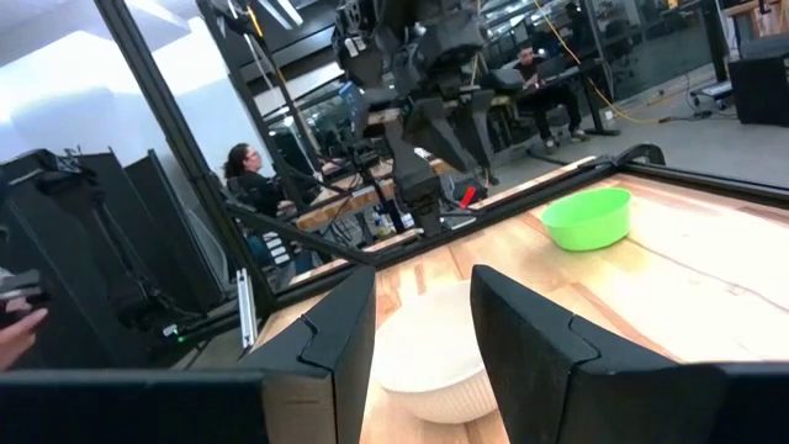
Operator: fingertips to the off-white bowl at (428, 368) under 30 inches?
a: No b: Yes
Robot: b
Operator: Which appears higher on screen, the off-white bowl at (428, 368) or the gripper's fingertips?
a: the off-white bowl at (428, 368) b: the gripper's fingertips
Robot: b
